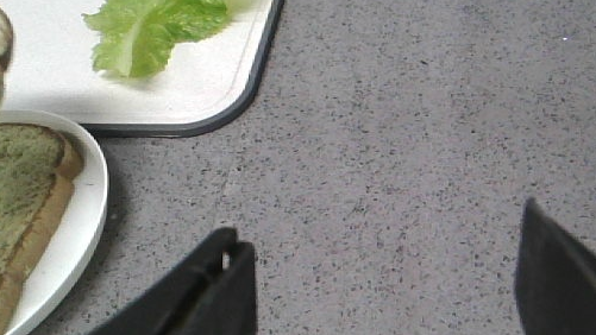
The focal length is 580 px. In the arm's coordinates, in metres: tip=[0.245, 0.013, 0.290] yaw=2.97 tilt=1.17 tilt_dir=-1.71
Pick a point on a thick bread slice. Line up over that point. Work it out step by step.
Thick bread slice: at (37, 163)
Spot straight below the gripper: below the picture
Error right in the picture ≈ -0.215 m
Error up in the picture ≈ 0.167 m
Picture right, in the arm's axes = (cos(yaw), sin(yaw)) = (cos(2.97), sin(2.97)) = (-0.985, 0.171)
Picture up, in the arm's axes = (-sin(yaw), cos(yaw)) = (-0.171, -0.985)
Move = error right × picture right + error up × picture up = -0.215 × (-0.985, 0.171) + 0.167 × (-0.171, -0.985) = (0.183, -0.201) m
Target = tip + move = (0.245, 0.013) + (0.183, -0.201) = (0.428, -0.188) m
Length of the move = √(0.183² + (-0.201)²) = 0.272 m
Lined up before moving (within 0.02 m)? 0.272 ≥ 0.02, so no
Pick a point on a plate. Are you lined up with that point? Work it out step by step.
Plate: at (71, 246)
Spot straight below the gripper: below the picture
Error right in the picture ≈ -0.185 m
Error up in the picture ≈ 0.121 m
Picture right, in the arm's axes = (cos(yaw), sin(yaw)) = (cos(2.97), sin(2.97)) = (-0.985, 0.171)
Picture up, in the arm's axes = (-sin(yaw), cos(yaw)) = (-0.171, -0.985)
Move = error right × picture right + error up × picture up = -0.185 × (-0.985, 0.171) + 0.121 × (-0.171, -0.985) = (0.162, -0.151) m
Target = tip + move = (0.245, 0.013) + (0.162, -0.151) = (0.407, -0.138) m
Length of the move = √(0.162² + (-0.151)²) = 0.221 m
Lined up (within 0.02 m)? 0.221 ≥ 0.02, so no
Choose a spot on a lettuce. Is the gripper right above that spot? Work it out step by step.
Lettuce: at (175, 6)
Spot straight below the gripper: below the picture
Error right in the picture ≈ -0.167 m
Error up in the picture ≈ 0.319 m
Picture right, in the arm's axes = (cos(yaw), sin(yaw)) = (cos(2.97), sin(2.97)) = (-0.985, 0.171)
Picture up, in the arm's axes = (-sin(yaw), cos(yaw)) = (-0.171, -0.985)
Move = error right × picture right + error up × picture up = -0.167 × (-0.985, 0.171) + 0.319 × (-0.171, -0.985) = (0.110, -0.343) m
Target = tip + move = (0.245, 0.013) + (0.110, -0.343) = (0.355, -0.330) m
Length of the move = √(0.110² + (-0.343)²) = 0.360 m
Lined up (within 0.02 m)? 0.360 ≥ 0.02, so no
